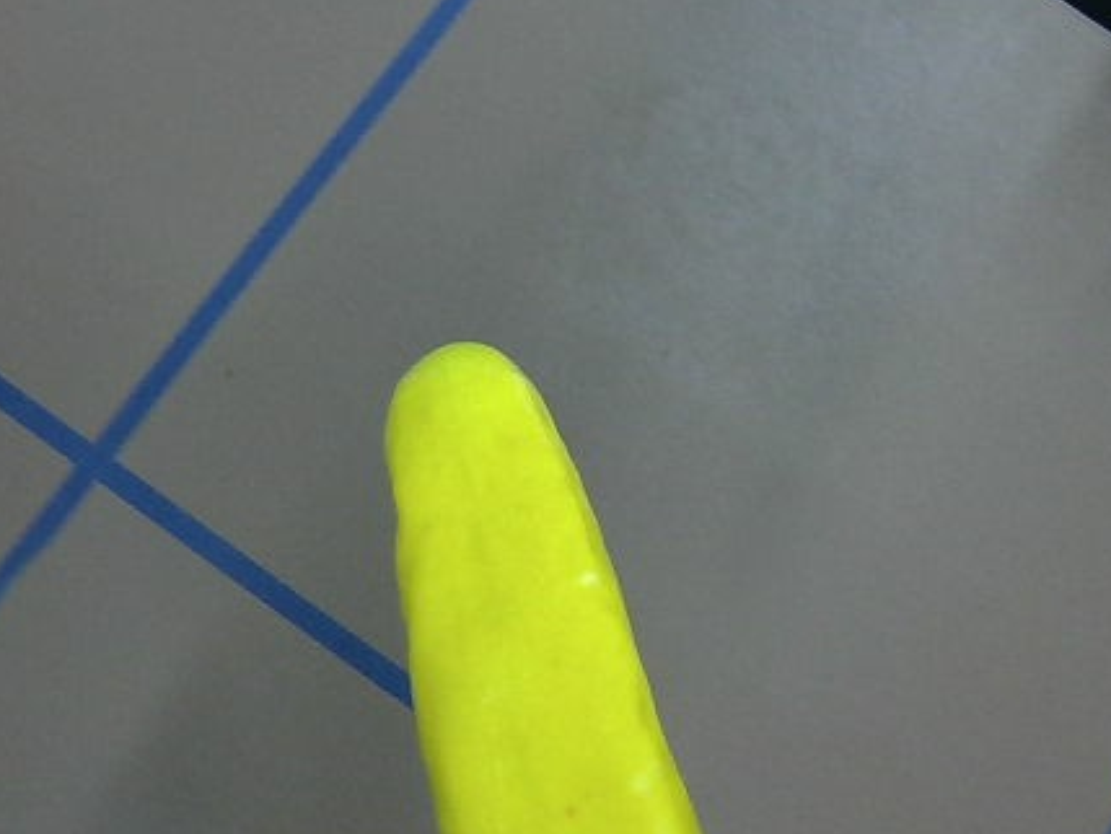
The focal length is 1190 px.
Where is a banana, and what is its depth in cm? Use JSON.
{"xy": [565, 819], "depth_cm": 16.8}
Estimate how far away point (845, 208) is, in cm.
49.7
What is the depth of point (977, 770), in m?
0.451
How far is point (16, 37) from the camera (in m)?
0.501
